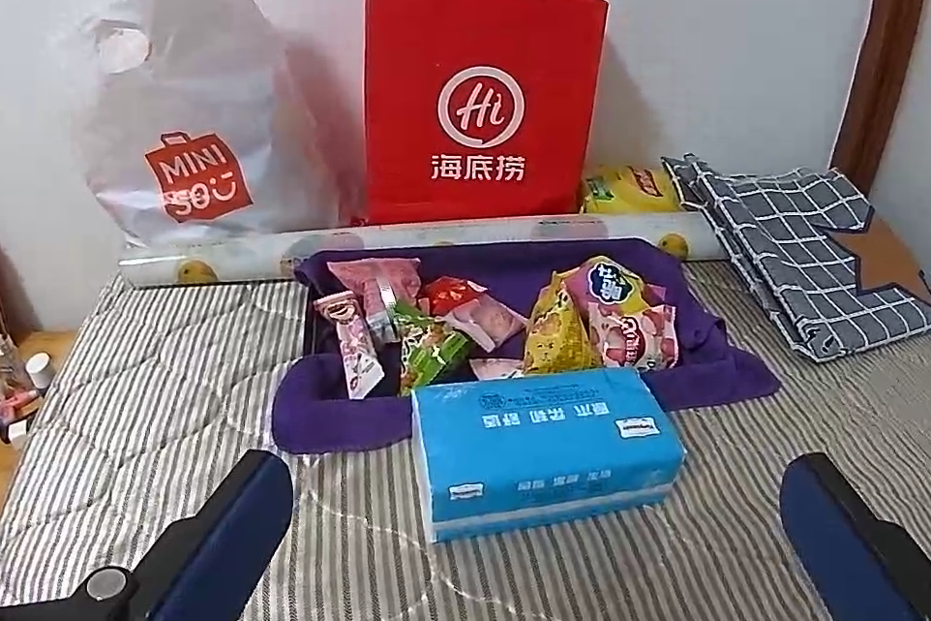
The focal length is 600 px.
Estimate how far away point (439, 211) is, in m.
0.62
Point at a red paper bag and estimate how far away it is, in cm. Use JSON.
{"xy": [485, 105], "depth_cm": 56.2}
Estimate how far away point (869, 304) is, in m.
0.57
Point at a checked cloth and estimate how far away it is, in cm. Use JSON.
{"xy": [809, 255], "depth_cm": 63.2}
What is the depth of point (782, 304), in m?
0.56
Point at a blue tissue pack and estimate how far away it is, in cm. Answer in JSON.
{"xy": [548, 453], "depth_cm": 33.1}
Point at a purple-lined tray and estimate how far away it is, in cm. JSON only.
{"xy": [334, 420], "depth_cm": 37.2}
